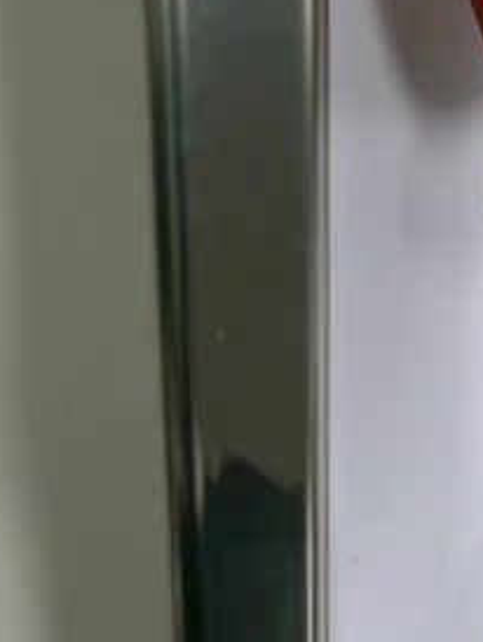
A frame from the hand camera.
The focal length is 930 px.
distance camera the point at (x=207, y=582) 0.076 meters
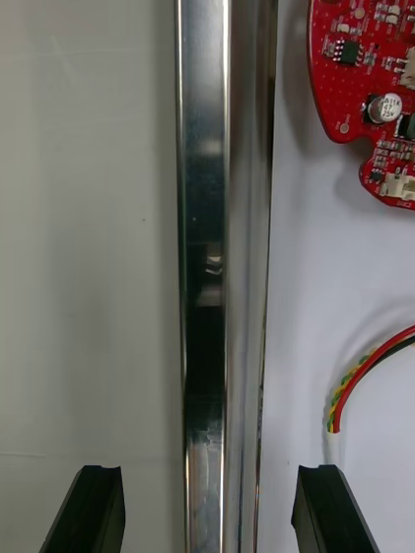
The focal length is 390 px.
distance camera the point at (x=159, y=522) 0.149 meters
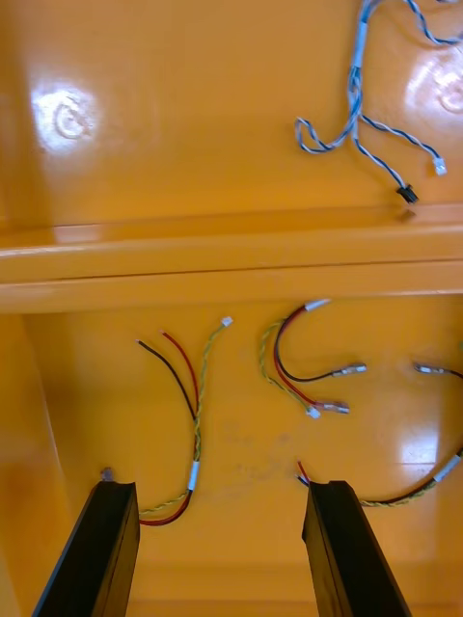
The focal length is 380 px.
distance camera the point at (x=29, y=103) 0.207 meters
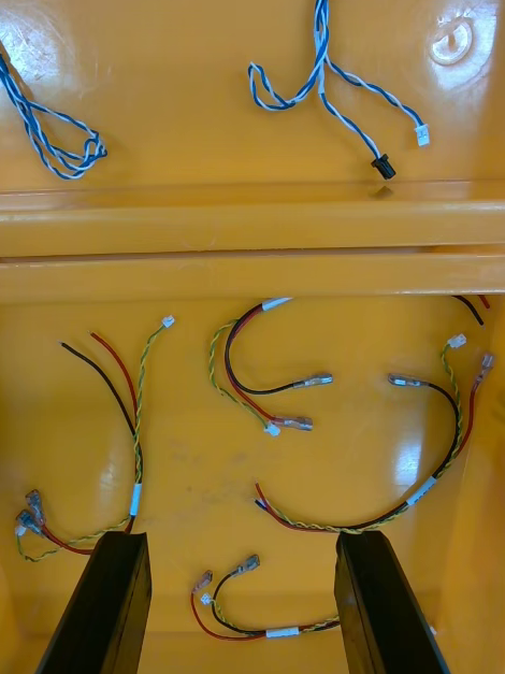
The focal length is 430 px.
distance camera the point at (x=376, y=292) 0.151 meters
